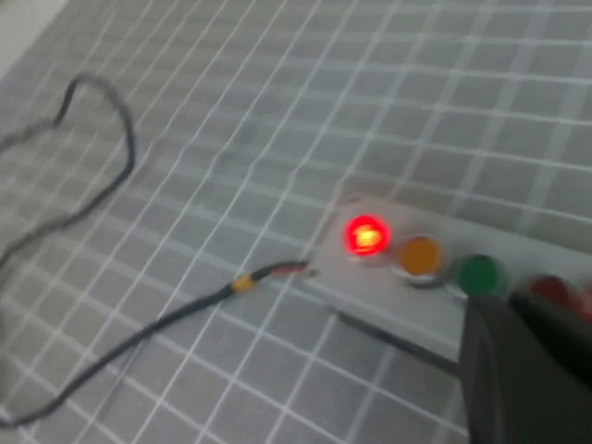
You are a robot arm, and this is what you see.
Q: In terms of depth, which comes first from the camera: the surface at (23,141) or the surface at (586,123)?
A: the surface at (586,123)
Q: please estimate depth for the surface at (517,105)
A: roughly 421 millimeters
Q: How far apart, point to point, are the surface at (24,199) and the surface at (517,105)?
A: roughly 548 millimeters
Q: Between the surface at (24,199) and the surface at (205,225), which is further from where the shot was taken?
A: the surface at (24,199)
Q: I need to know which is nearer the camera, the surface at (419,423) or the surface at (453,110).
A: the surface at (419,423)
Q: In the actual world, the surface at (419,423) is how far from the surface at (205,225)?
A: roughly 261 millimeters
